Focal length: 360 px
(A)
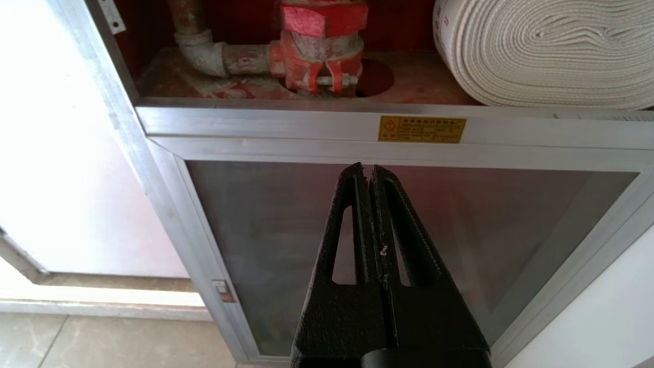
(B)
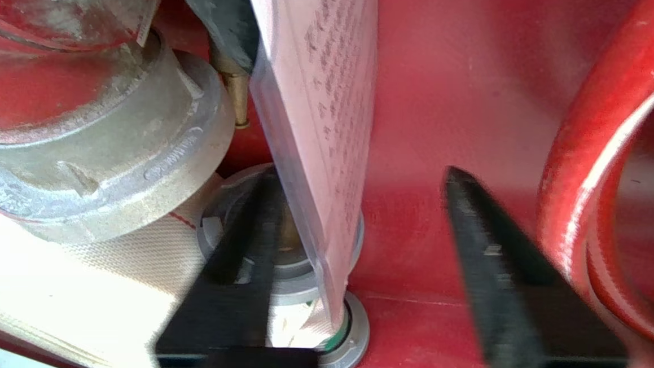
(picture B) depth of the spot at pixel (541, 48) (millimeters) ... 181
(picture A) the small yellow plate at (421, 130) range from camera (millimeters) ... 400
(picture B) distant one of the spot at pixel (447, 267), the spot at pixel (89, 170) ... spot at pixel (447, 267)
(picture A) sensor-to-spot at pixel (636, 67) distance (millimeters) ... 374
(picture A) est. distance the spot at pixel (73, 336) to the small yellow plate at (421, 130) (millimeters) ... 1323
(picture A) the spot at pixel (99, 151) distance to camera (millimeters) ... 751
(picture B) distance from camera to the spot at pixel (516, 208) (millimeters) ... 274
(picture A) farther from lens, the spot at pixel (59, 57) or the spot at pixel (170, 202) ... spot at pixel (59, 57)
